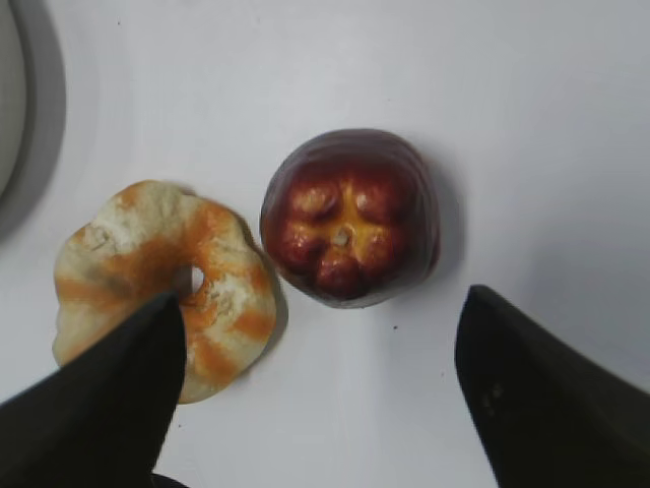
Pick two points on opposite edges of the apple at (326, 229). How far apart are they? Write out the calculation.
Real span ~ 6.1 cm
Edge pixels: (271, 257), (429, 179)
Span in pixels = sqrt((429 - 271)**2 + (257 - 179)**2) = 176 px
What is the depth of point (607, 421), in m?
0.069
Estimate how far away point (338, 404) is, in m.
0.248
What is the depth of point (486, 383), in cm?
10.4
